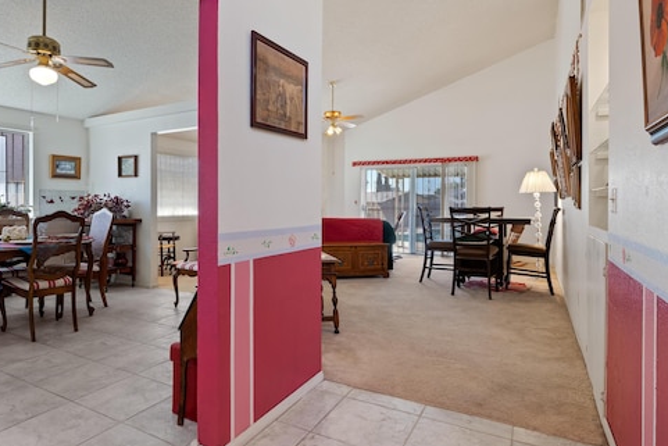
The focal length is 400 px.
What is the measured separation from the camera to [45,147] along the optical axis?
4.96 meters

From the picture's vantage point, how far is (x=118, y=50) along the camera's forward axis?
13.1ft

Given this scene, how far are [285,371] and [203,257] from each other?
844mm

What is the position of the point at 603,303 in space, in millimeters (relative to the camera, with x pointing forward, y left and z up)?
(2173, -1320, -395)

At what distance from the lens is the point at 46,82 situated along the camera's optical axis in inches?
110

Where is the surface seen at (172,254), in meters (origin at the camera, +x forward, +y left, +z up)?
(6.19, 2.58, -0.51)

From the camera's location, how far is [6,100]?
14.6 ft

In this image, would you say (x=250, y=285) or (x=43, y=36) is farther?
(x=43, y=36)

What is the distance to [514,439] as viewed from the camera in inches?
78.1

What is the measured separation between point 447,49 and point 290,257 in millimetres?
5445

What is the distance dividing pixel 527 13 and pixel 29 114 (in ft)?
22.5

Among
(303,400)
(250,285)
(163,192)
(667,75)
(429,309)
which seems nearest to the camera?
(667,75)

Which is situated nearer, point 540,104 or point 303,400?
point 303,400

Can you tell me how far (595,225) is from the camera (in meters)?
2.59

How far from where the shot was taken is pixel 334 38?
504 centimetres

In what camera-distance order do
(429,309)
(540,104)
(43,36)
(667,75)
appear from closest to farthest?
(667,75) → (43,36) → (429,309) → (540,104)

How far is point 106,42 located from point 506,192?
691 centimetres

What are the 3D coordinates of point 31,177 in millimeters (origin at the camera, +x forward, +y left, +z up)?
(4902, 4005, 602)

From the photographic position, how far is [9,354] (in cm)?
269

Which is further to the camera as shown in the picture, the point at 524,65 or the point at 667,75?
the point at 524,65

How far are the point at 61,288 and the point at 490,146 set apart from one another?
7315 millimetres

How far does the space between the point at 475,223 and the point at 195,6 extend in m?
3.67

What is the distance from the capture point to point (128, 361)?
2.67 m
